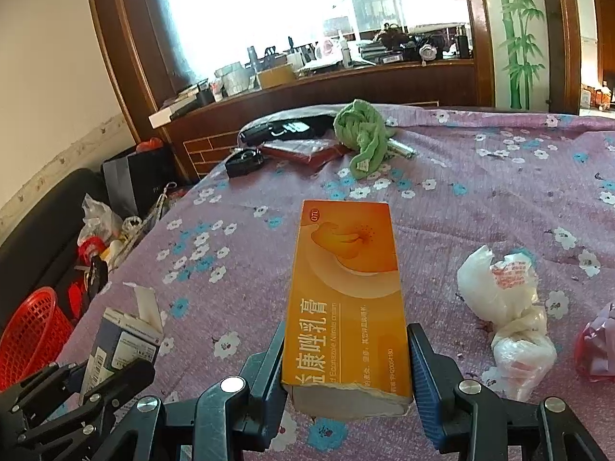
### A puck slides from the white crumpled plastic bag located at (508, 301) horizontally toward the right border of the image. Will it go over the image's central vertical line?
no

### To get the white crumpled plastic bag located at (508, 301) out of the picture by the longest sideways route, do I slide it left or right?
left

